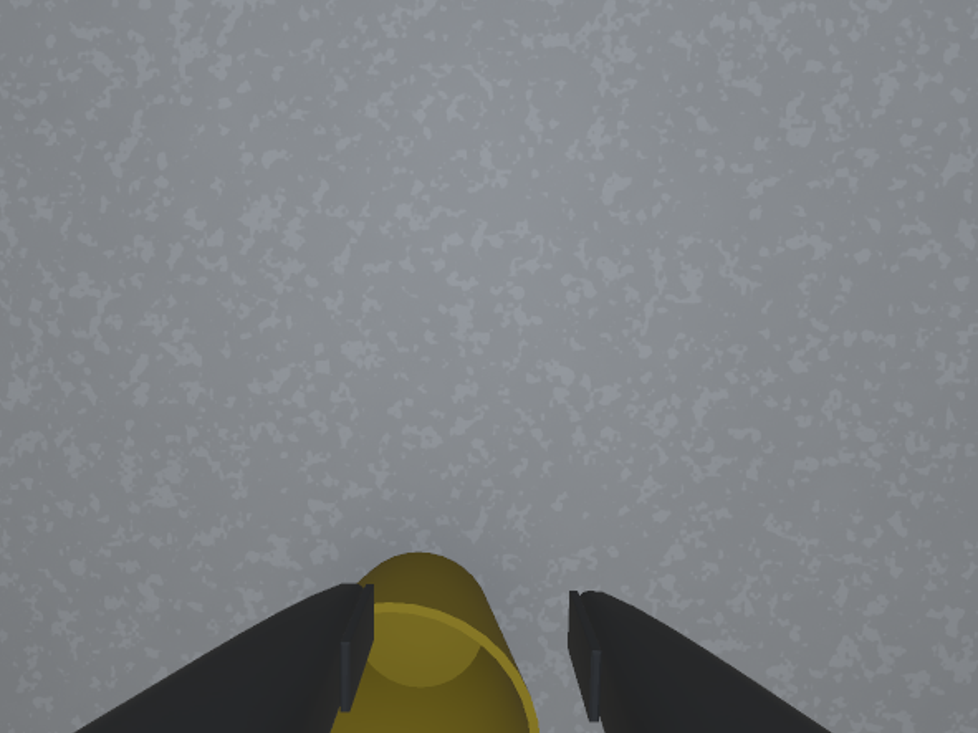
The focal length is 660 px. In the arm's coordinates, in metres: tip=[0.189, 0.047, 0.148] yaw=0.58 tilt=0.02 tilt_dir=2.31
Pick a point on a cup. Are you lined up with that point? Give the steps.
Cup: at (436, 675)
Where the gripper would land: (474, 480)
Gap right in the picture ≈ -0.016 m
Gap up in the picture ≈ -0.088 m
Picture right, in the arm's axes = (cos(yaw), sin(yaw)) = (cos(0.58), sin(0.58)) = (0.836, 0.548)
Picture up, in the arm's axes = (-sin(yaw), cos(yaw)) = (-0.548, 0.836)
Move = gap right · picture right + gap up · picture up = -0.016 · (0.836, 0.548) + (-0.088) · (-0.548, 0.836) = (0.035, -0.082) m
Goal = tip + move = (0.189, 0.047) + (0.035, -0.082) = (0.224, -0.035) m
Length of the move = √(0.035² + (-0.082)²) = 0.089 m
Lined up (within 0.02 m)? 0.089 ≥ 0.02, so no
